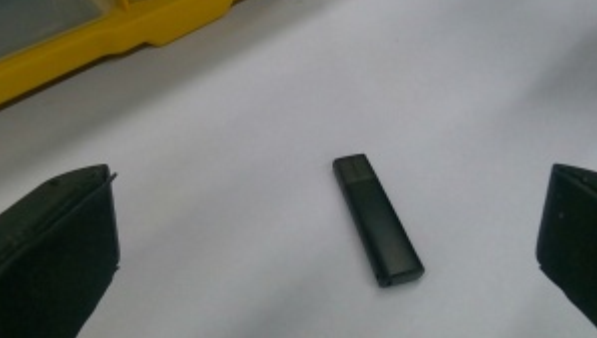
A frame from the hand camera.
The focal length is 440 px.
distant one of pixel [295, 123], pixel [289, 37] - Pixel [289, 37]
more distant: the black USB stick at [375, 219] or pixel [301, 61] - Pixel [301, 61]
pixel [399, 137] distance from lens - 218 millimetres
lens-to-pixel [273, 195] distance - 193 millimetres
pixel [501, 213] z-depth - 194 millimetres
pixel [515, 203] depth value - 197 millimetres
